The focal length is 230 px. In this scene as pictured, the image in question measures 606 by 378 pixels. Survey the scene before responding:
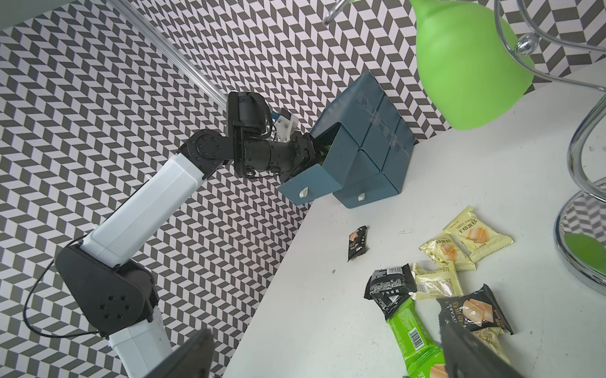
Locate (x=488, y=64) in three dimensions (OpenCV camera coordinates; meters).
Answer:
(0.168, -0.105, 0.207)

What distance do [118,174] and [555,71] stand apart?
104.8 centimetres

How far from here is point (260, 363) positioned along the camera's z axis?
520 mm

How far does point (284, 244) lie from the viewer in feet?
3.133

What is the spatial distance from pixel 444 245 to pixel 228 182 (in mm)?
739

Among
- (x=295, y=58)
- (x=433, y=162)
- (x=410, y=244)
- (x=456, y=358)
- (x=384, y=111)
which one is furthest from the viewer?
(x=295, y=58)

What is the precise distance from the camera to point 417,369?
0.268m

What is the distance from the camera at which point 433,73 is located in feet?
0.727

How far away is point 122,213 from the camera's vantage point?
35.7cm

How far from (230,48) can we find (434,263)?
2.491 ft

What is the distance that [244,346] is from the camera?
0.612 meters

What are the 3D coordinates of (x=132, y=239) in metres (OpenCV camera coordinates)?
(-0.264, 0.074, 0.361)

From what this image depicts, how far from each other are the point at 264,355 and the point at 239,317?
0.940ft

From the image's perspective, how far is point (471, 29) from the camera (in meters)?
0.203

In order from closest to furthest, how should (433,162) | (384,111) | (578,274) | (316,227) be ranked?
(578,274)
(433,162)
(384,111)
(316,227)

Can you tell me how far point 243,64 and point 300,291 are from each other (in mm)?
654

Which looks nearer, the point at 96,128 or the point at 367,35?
the point at 367,35

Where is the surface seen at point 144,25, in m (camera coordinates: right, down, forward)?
(-0.521, -0.502, 0.806)

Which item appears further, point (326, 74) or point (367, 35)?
point (326, 74)

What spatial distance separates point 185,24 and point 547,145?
933 mm

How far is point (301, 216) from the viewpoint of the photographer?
1.041 meters

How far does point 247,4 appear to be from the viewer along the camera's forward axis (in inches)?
23.59

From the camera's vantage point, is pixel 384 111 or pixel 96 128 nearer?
pixel 384 111
